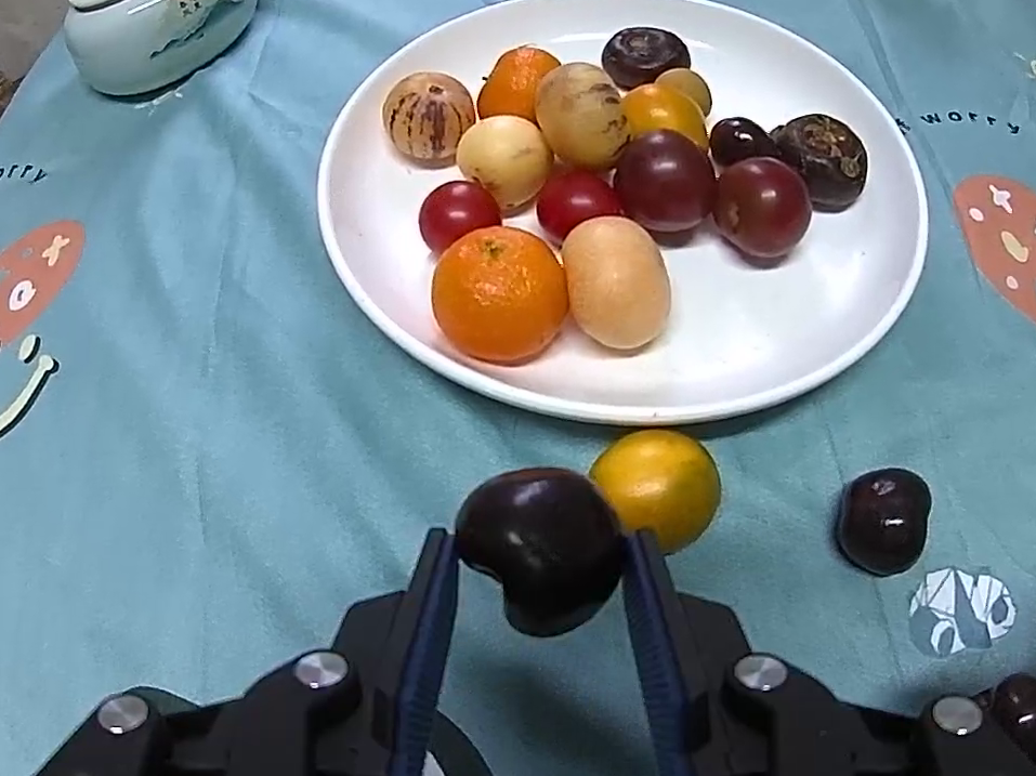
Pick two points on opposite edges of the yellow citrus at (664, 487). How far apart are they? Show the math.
Physical size ~ 3.9 cm
Edge pixels: (629, 434), (698, 539)
Apparent size = sqrt((698 - 629)**2 + (539 - 434)**2) = 126 px
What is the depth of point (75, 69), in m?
0.363
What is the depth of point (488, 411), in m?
0.231
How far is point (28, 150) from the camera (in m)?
0.321
